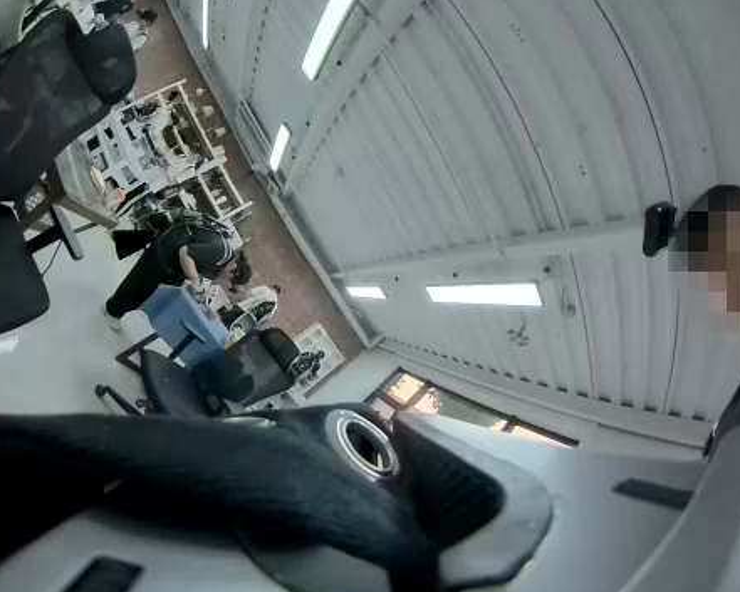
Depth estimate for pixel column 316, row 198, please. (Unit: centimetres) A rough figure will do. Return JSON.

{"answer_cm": 439}

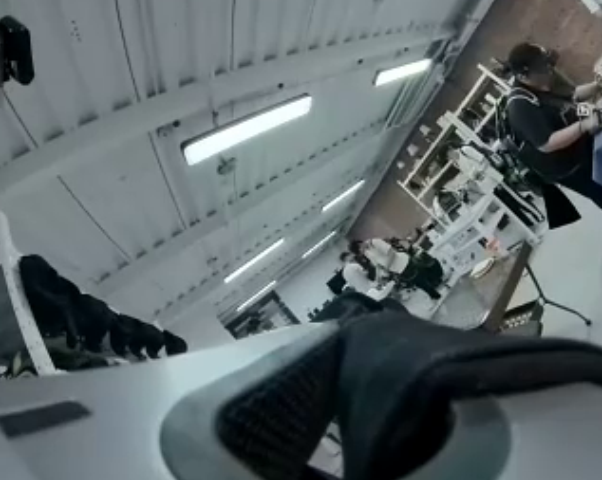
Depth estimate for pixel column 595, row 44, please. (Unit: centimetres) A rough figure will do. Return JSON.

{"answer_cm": 198}

